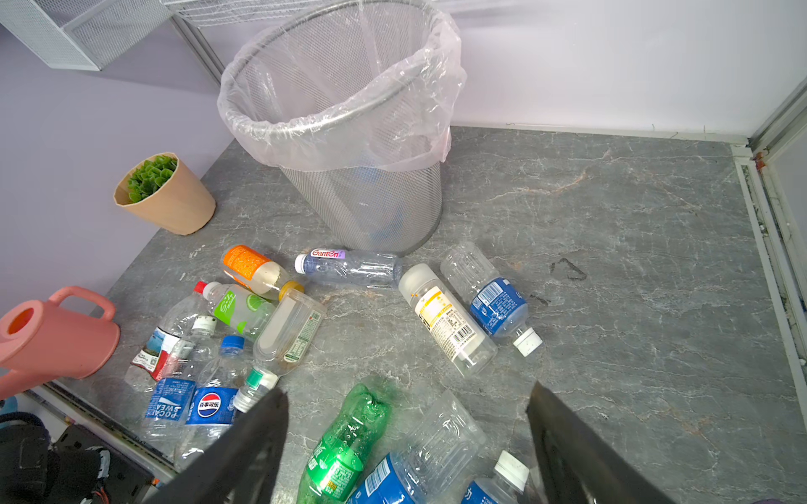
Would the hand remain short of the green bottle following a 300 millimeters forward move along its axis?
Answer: nope
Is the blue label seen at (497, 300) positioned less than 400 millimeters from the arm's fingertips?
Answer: yep
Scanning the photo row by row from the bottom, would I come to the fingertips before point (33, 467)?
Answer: nope
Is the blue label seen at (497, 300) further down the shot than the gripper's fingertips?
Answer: nope
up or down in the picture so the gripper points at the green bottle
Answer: down
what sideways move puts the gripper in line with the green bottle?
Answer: 76 millimeters left
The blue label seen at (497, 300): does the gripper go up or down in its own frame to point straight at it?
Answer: down
